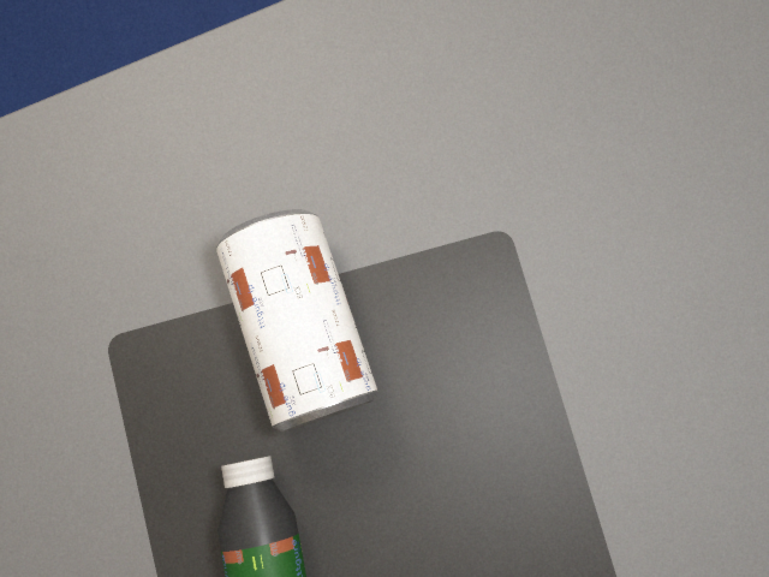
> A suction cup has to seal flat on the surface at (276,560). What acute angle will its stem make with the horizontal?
60°.
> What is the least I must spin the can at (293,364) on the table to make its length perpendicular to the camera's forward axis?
71°.
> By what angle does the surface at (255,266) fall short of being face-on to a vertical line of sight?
19°.
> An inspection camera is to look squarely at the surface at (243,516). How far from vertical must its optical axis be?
25°.
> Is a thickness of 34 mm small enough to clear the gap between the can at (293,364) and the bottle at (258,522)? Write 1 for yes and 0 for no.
0
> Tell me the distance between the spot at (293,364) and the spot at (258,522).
93 mm.
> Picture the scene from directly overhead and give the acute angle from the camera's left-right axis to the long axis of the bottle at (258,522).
78°.
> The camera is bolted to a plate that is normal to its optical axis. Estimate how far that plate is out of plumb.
81°.
